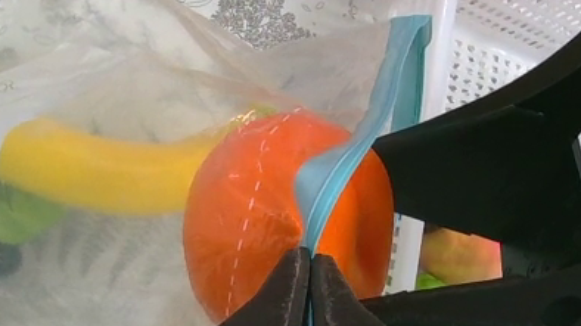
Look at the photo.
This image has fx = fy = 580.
**Which half of the photo could be discarded by mistake without losing the yellow banana at [68, 165], left or right?**
right

**If this were one lens of a stereo pair, which would show the larger disparity between left and right images: the round orange at [242, 213] or the yellow banana at [68, 165]?**
the round orange

**Would an on-camera flash light the round orange at [242, 213] less strongly than the yellow banana at [68, 165]?**
no

**If this photo were flipped vertically, top to bottom, would the yellow banana at [68, 165] be on the left or right side of the round orange at [242, 213]?**
left

